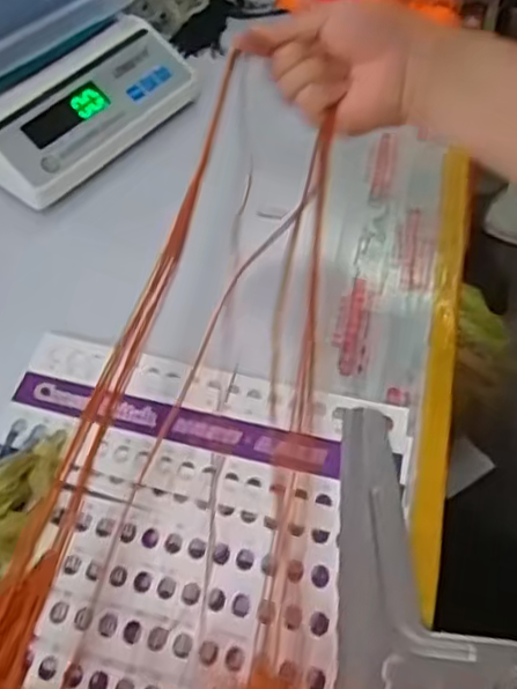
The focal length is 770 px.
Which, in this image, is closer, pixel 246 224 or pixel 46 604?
pixel 46 604

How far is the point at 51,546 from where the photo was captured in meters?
0.436

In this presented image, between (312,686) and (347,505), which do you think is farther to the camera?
(347,505)

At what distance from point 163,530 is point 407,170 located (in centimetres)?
33.1

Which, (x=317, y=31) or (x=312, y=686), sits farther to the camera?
(x=317, y=31)

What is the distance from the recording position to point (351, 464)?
1.512 feet

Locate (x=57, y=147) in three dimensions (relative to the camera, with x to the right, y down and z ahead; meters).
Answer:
(-0.158, -0.154, 0.577)

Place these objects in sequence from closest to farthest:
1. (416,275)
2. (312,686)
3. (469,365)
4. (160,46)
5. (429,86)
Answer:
(312,686)
(429,86)
(416,275)
(160,46)
(469,365)

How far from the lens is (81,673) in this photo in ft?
1.318

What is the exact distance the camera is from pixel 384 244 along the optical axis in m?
0.549

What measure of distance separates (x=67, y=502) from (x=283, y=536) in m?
0.125

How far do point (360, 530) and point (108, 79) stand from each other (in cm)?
40.2

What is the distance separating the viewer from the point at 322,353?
50.1cm

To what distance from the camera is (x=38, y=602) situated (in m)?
0.417

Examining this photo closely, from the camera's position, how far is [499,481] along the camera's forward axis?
1.082 meters

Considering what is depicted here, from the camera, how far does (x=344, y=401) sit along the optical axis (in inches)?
19.01

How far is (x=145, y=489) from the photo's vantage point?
454 mm

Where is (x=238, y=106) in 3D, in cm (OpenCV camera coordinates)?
(-1.4, -16.8, 52.5)

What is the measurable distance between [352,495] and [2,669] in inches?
7.95

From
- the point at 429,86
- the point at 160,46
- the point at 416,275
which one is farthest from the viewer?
the point at 160,46

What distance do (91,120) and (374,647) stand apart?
424 millimetres

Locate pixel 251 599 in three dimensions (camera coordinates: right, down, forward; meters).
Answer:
(-0.005, 0.131, 0.421)

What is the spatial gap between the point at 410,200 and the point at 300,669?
1.131 ft
